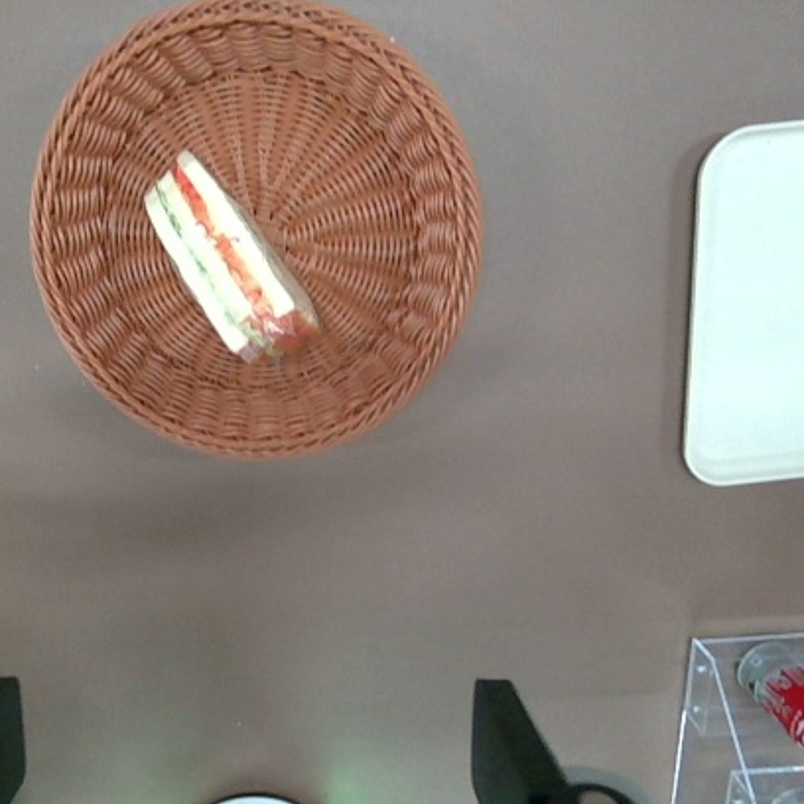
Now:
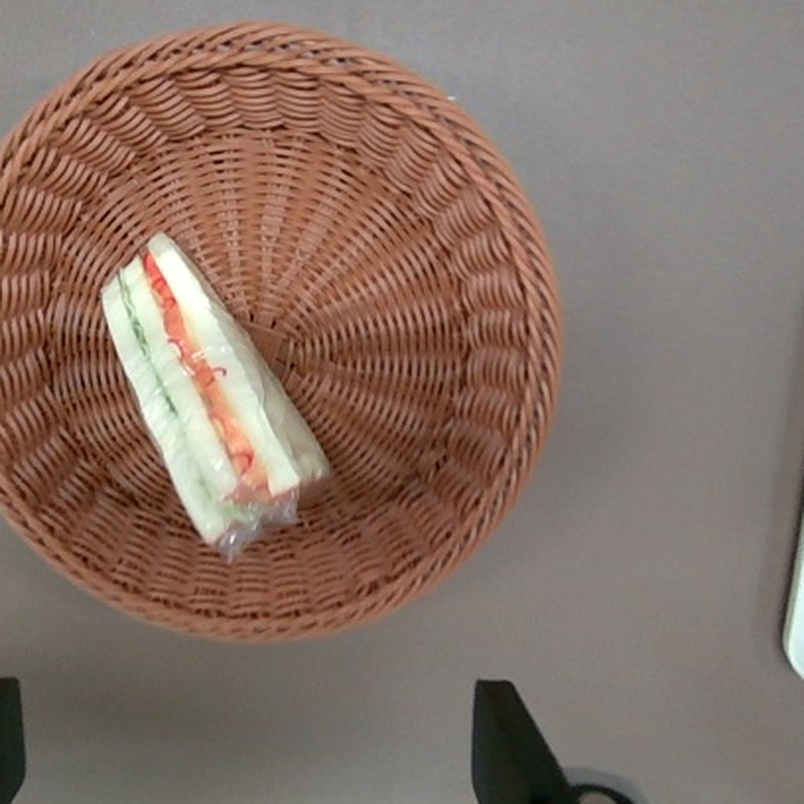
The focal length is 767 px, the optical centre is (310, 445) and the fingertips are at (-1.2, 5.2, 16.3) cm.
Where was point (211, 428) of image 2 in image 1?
[231, 277]
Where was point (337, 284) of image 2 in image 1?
[317, 183]
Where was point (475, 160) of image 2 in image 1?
[407, 79]
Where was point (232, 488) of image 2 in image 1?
[248, 313]
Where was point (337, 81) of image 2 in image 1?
[305, 29]
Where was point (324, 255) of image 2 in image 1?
[305, 161]
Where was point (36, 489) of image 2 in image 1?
[104, 351]
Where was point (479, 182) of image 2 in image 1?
[411, 95]
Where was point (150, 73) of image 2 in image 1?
[173, 32]
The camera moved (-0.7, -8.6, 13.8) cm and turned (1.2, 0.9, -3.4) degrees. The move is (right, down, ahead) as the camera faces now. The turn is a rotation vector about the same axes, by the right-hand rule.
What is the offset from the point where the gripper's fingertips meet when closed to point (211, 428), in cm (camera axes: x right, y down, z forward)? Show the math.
Same point in image 1: (231, 277)
Lens distortion: small
With the camera's turn undone = (231, 277) rotated by (-1.2, -0.9, 3.4) degrees = (229, 289)
Shift in y = 289 − 428 = -139 px
Pixels from centre = 289 − 445 = -156 px
Depth = (focal length × move down − pixels from centre × move ahead) ÷ shift = (767 × (-8.6) − (-156) × 13.8) ÷ (-139) = (-6596.2 − (-2152.8)) ÷ (-139) = -4443.4 ÷ (-139) = 32.0 cm
Right of the camera = (x − centre x) × depth ÷ focal length = (211 − 310) × 32.0 ÷ 767 = -4.1 cm
Down from the camera = (y − centre y) × depth ÷ focal length = (428 − 445) × 32.0 ÷ 767 = -0.7 cm
Offset = (right, down, depth) − fingertips = (-4.1, -0.7, 32.0) − (-1.2, 5.2, 16.3) = (-2.9, -5.9, 15.7) cm
Would the fingertips close on that exact spot? no
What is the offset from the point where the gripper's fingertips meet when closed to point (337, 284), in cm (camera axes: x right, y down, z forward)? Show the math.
Same point in image 1: (317, 183)
Lens distortion: small
With the camera's turn undone = (317, 183) rotated by (-1.2, -0.9, 3.4) degrees = (320, 201)
Shift in y = 201 − 284 = -83 px
Pixels from centre = 201 − 445 = -244 px
Depth = (focal length × move down − pixels from centre × move ahead) ÷ shift = (767 × (-8.6) − (-244) × 13.8) ÷ (-83) = (-6596.2 − (-3367.2)) ÷ (-83) = -3229 ÷ (-83) = 38.9 cm
Right of the camera = (x − centre x) × depth ÷ focal length = (337 − 310) × 38.9 ÷ 767 = 1.4 cm
Down from the camera = (y − centre y) × depth ÷ focal length = (284 − 445) × 38.9 ÷ 767 = -8.2 cm
Offset = (right, down, depth) − fingertips = (1.4, -8.2, 38.9) − (-1.2, 5.2, 16.3) = (2.6, -13.4, 22.6) cm
Would the fingertips close on that exact spot? no
